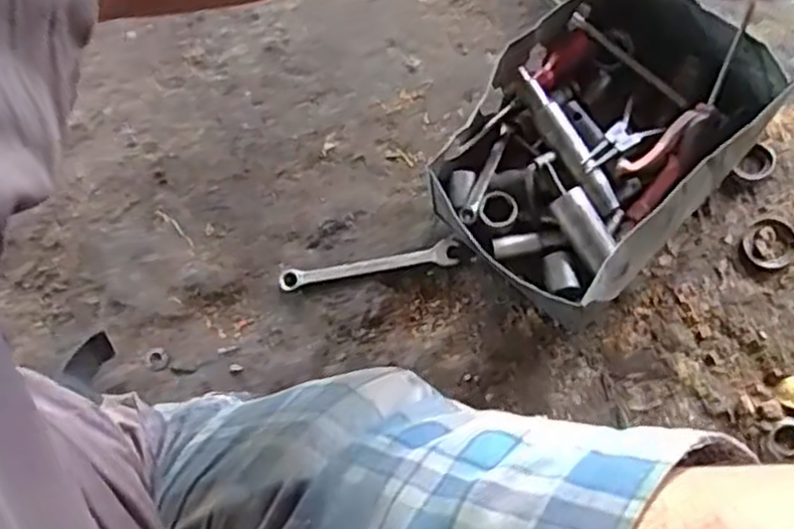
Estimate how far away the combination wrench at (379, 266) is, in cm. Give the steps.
Edges: (278, 281), (462, 250)
Real size parallel to the image plane ≈ 19.0 cm
Size in pixels = √((462 - 278)² + (281 - 250)²) = 187 px
Focal length ≈ 740 px
Distance from the camera = focal length · real size / size in pixels = 740 · 19.0 / 187 = 75.2 cm
